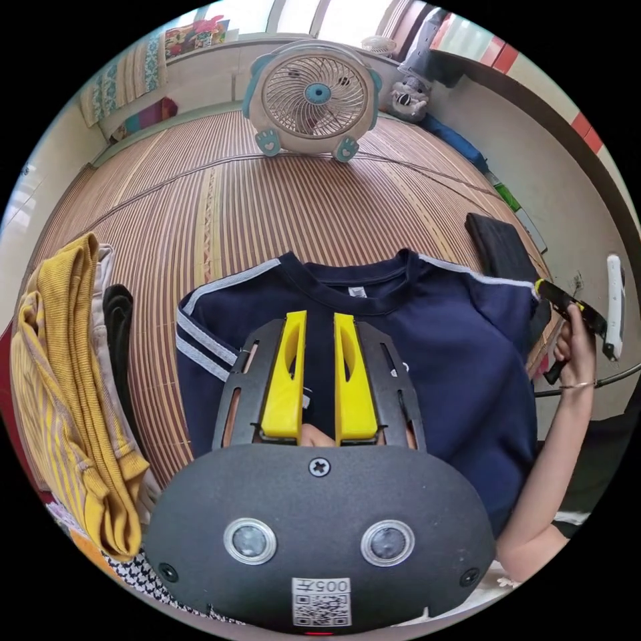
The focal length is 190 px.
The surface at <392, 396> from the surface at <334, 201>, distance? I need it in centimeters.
31.8 centimeters
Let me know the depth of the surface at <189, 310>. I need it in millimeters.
177 millimeters
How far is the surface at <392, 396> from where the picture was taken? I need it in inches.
2.9 inches
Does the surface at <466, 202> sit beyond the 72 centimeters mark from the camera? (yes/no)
No
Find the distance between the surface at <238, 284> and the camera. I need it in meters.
0.198 meters
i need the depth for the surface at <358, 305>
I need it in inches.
8.7 inches
